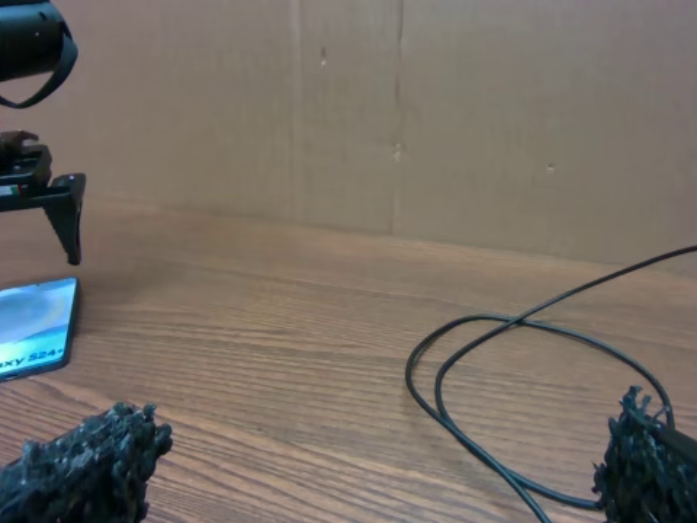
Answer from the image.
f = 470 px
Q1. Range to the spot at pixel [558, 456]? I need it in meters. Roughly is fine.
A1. 0.31 meters.

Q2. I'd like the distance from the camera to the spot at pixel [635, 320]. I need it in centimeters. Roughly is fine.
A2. Roughly 45 centimeters.

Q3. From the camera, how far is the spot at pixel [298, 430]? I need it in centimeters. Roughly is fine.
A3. That's 34 centimeters.

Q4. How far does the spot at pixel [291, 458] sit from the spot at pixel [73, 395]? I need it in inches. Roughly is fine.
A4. It comes to 7 inches.

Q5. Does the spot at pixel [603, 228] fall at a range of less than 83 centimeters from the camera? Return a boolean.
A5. True

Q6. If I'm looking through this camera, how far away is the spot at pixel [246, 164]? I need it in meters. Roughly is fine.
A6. 0.69 meters.

